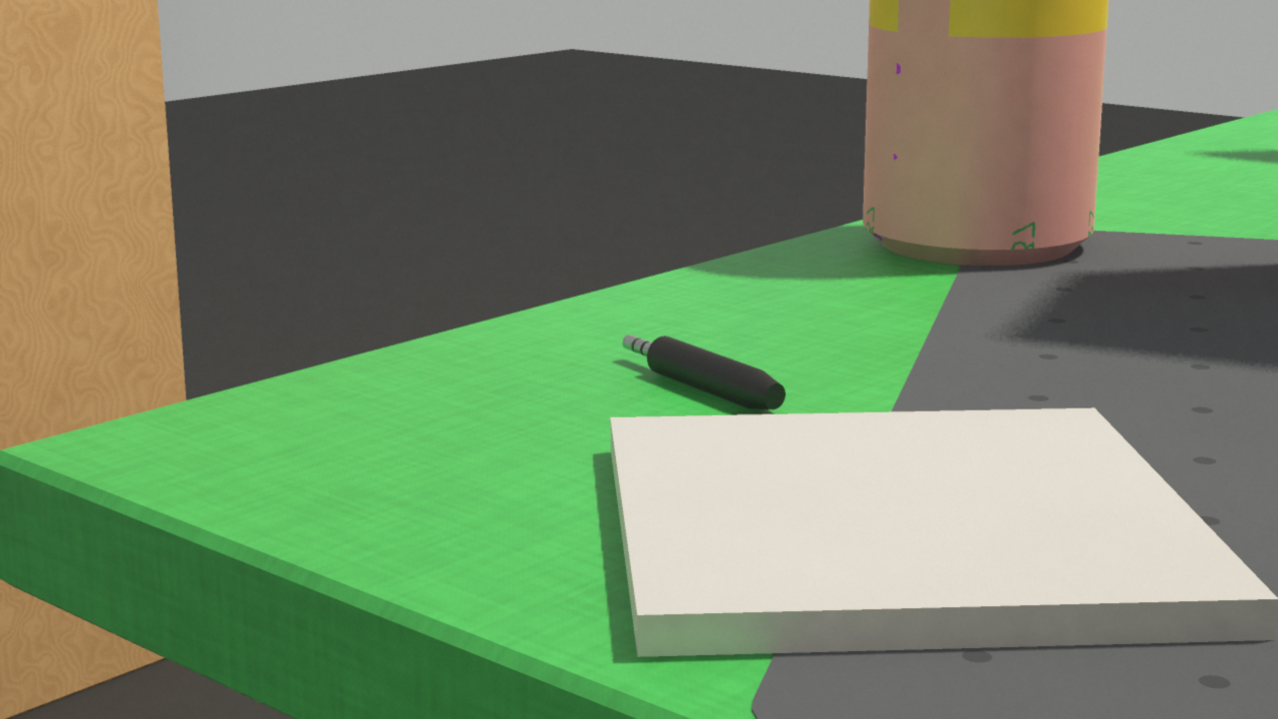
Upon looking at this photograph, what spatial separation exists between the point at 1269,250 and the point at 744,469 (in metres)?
0.269

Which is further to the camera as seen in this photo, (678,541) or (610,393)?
(610,393)

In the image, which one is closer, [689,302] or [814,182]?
[689,302]

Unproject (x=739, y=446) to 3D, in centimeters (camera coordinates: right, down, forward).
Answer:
(1.9, 1.7, 35.9)

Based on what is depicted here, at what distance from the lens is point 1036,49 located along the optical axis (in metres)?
0.513

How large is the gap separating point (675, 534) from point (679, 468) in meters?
0.033

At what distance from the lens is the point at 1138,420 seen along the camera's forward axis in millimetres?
396

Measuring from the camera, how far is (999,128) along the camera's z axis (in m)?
0.518

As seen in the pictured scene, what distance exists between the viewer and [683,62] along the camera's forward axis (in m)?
6.328

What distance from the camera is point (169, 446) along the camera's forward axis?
15.08 inches

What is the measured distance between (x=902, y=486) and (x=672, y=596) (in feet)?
0.212

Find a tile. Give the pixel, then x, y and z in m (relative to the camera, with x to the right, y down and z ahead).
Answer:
(914, 536), at (0.046, 0.029, 0.314)

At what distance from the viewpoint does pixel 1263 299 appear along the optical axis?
0.497 m

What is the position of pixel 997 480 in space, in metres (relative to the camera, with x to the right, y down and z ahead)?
(0.064, 0.022, 0.340)

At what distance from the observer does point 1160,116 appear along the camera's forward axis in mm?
5147

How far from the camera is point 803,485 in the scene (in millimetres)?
338

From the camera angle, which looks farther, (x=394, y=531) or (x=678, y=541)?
(x=394, y=531)

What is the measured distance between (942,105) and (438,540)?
0.244 metres
